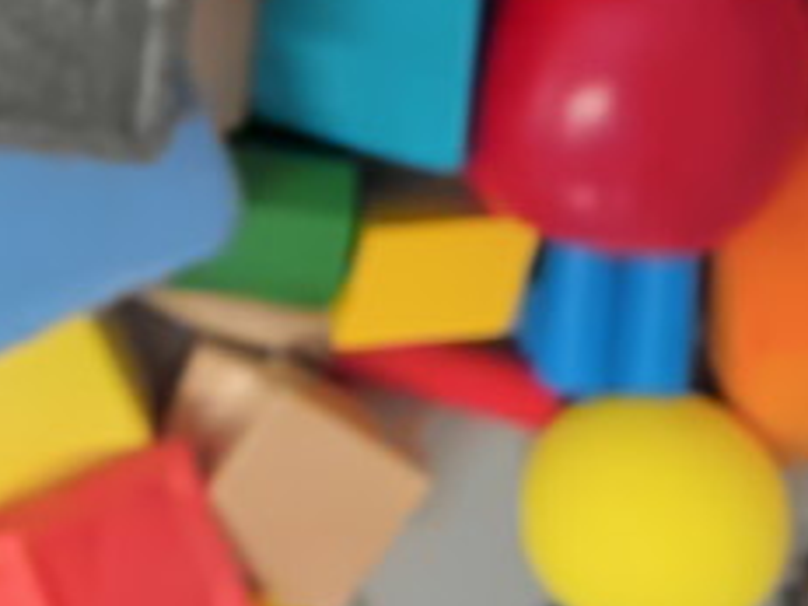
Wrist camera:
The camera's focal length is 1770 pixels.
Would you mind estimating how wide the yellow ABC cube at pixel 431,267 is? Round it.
4 cm.
